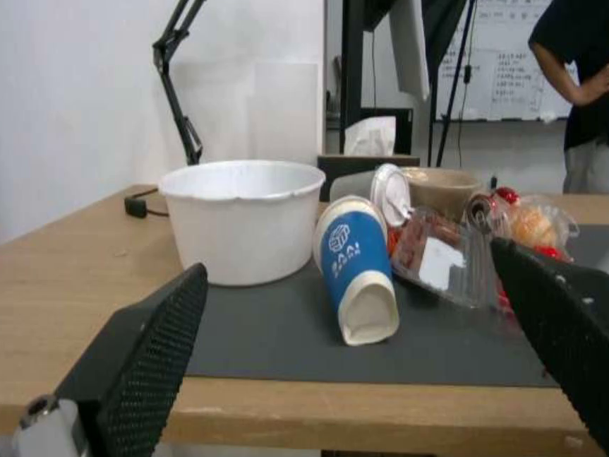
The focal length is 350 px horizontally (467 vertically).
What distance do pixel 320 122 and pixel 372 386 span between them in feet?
1.999

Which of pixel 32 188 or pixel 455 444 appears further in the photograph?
pixel 32 188

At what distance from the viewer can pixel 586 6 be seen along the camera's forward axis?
1.105 m

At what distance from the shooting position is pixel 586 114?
1.225 meters

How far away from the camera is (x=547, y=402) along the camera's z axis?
24.9 centimetres

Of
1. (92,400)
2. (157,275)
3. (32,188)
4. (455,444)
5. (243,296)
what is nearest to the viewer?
(92,400)

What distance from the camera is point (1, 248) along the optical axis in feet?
1.740

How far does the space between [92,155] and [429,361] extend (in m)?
0.897

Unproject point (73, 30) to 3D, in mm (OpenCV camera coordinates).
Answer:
(-534, -344, 821)

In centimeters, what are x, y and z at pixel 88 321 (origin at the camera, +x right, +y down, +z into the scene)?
(-21.8, 7.1, 35.8)

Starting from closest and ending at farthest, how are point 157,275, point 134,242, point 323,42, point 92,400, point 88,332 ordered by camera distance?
point 92,400
point 88,332
point 157,275
point 134,242
point 323,42

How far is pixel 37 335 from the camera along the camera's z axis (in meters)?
0.337

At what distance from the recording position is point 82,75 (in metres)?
0.841

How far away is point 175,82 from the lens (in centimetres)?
83.3

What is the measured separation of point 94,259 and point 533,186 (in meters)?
3.212

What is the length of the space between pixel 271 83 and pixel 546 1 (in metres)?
2.473

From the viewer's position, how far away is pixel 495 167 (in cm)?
281.0

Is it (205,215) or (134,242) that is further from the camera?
(134,242)

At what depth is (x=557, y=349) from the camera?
0.272 feet

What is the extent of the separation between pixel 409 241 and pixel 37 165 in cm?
94.1

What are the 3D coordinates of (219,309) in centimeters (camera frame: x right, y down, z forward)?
(-8.9, 6.5, 37.0)

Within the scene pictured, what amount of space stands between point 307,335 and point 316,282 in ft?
0.319

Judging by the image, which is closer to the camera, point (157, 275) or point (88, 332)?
point (88, 332)
